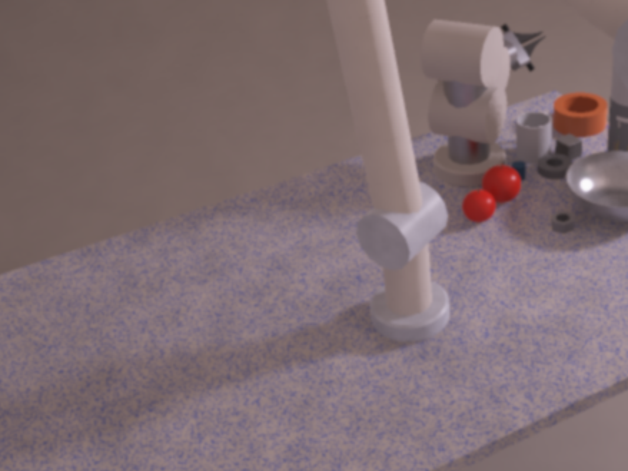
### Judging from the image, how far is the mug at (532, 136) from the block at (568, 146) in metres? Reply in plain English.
Looks like 0.07 m.

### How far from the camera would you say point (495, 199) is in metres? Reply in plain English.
Approximately 1.65 m.

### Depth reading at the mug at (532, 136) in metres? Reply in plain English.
1.74 m, roughly.

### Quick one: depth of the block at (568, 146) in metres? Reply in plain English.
Looks like 1.74 m.

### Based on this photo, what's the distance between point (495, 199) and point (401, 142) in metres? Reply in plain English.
Around 0.47 m.

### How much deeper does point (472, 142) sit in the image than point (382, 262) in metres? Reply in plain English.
About 0.37 m further away.

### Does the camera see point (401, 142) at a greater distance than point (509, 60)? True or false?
False.

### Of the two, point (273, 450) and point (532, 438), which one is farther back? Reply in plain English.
Point (532, 438) lies farther out.

